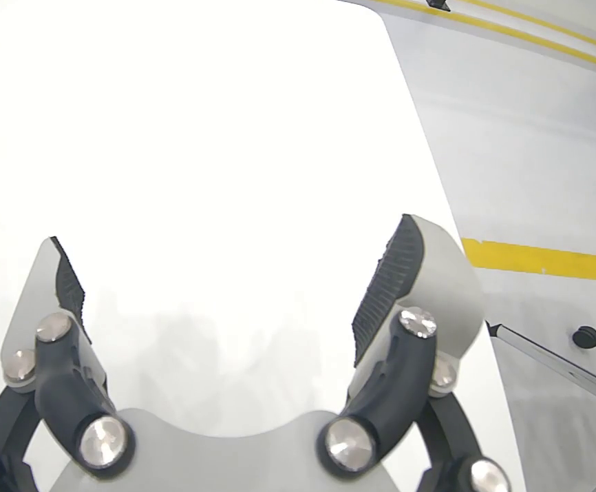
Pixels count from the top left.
[INFO] pixel (544, 198) depth beyond pixel (210, 53): 1.21 m.
[INFO] pixel (502, 14) observed depth: 2.01 m.
[INFO] pixel (183, 118) distance from lens: 0.24 m.
